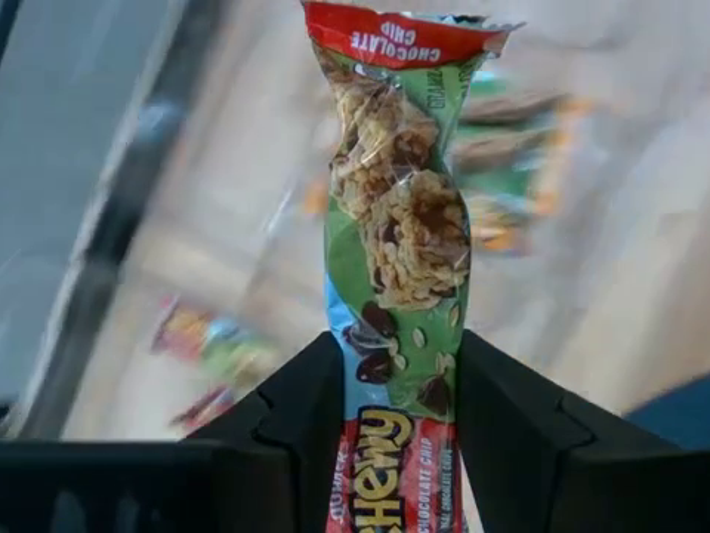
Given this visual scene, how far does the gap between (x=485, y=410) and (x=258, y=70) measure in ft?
0.987

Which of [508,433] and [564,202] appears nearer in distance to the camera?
[508,433]

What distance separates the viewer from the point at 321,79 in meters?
0.311

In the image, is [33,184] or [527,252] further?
[33,184]

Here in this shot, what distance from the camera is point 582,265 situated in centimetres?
26.5

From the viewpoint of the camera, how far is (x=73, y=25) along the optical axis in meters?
0.386

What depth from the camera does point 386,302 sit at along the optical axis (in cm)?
9.3

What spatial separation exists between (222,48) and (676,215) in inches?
11.84

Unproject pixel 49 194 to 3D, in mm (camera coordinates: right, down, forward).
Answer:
(-237, -56, 369)

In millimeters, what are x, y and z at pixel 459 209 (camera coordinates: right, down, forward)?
(20, -11, 90)

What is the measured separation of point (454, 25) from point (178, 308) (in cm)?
27.2

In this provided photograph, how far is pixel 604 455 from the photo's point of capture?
55 mm

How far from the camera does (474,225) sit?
26.2cm

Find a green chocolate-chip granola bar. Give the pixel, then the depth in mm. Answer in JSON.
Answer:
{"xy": [395, 236], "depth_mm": 91}

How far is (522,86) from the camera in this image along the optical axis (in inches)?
10.95

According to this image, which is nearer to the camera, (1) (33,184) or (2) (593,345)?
(2) (593,345)

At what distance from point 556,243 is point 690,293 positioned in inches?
2.82

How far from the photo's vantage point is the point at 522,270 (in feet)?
0.893
